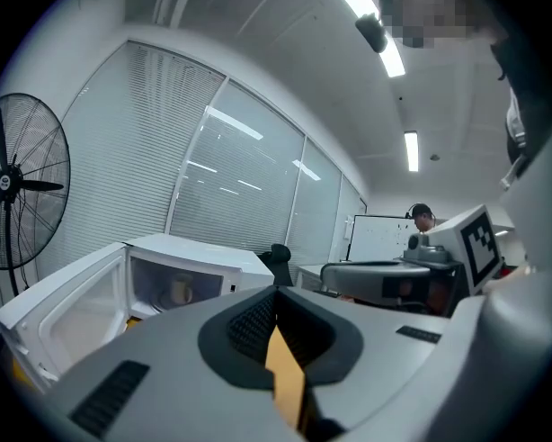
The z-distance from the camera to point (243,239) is 111.2 cm.
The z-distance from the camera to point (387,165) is 263.1 cm.
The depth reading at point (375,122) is 182.0 cm.
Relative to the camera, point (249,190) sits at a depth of 111.3 cm.
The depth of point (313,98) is 163.8 cm.
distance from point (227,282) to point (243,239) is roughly 76.8 cm
